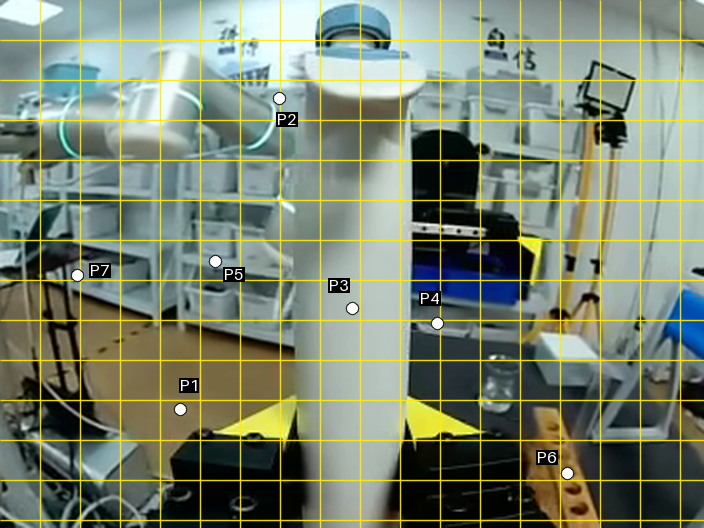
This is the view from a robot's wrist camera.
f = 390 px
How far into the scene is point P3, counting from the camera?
7 cm

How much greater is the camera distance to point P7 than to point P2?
70 cm

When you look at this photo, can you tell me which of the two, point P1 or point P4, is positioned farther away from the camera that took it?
point P4

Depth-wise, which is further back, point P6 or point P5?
point P5

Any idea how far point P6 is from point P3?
41 cm

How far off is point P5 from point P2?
107 cm

